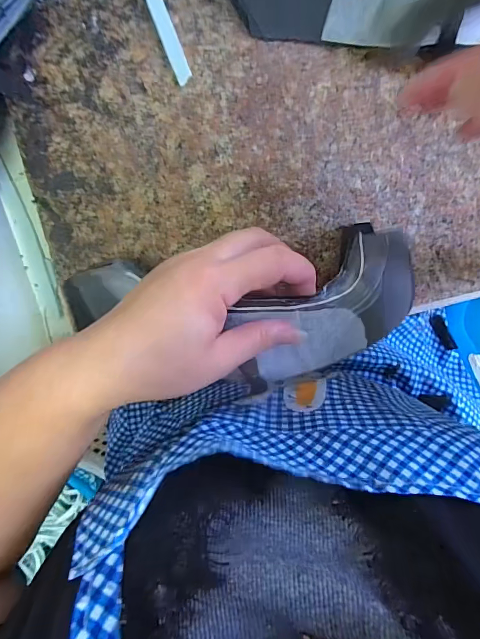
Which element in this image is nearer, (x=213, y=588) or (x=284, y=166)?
(x=213, y=588)

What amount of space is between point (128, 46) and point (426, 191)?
25.6cm

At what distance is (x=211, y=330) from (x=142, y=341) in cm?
3.3

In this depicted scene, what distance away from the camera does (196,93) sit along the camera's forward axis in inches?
10.91

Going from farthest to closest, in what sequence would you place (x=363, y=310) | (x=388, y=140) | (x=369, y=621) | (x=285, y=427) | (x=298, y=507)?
1. (x=388, y=140)
2. (x=363, y=310)
3. (x=285, y=427)
4. (x=298, y=507)
5. (x=369, y=621)

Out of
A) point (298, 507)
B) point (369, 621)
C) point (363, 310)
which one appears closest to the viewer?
point (369, 621)

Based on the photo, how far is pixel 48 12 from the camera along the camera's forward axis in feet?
0.90

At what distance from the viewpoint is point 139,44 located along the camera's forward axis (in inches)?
10.78

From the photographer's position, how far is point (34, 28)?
27.4cm

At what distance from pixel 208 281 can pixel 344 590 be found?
0.14 meters

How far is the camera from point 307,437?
0.679ft

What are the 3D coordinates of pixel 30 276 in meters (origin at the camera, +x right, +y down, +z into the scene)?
(-0.187, -0.039, 0.332)

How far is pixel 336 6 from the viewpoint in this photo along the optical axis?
25.1cm

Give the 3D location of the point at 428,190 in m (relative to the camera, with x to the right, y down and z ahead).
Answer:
(0.147, -0.101, 0.281)

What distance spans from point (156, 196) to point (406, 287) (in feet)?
0.67

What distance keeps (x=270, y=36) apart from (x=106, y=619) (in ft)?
1.17

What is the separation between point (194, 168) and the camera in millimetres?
286

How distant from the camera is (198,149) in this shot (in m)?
0.28

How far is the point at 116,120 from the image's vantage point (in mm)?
283

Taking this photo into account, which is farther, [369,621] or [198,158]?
[198,158]

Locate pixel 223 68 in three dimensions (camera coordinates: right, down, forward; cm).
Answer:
(-1.3, -19.3, 27.4)

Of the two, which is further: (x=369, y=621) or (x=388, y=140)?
(x=388, y=140)

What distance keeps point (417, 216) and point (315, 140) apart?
3.93 inches
